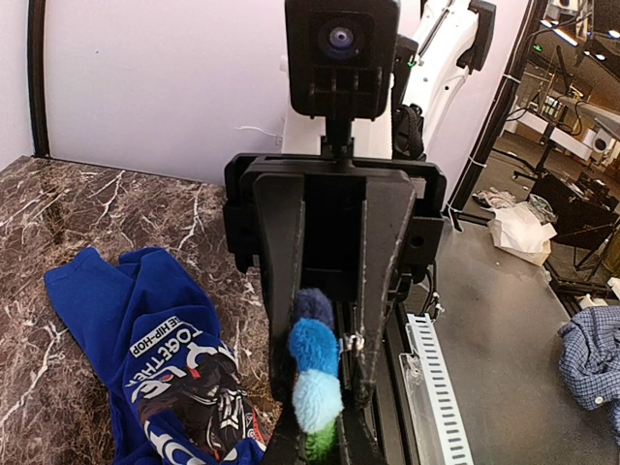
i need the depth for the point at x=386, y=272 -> 4.0 inches
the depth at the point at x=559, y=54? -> 134.9 inches
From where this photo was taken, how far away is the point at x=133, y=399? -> 8.4 inches
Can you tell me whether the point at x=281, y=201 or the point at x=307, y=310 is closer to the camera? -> The point at x=307, y=310
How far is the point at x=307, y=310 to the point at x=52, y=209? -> 22.5 inches
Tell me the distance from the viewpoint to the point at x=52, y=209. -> 18.0 inches
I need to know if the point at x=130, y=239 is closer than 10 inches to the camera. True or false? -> False
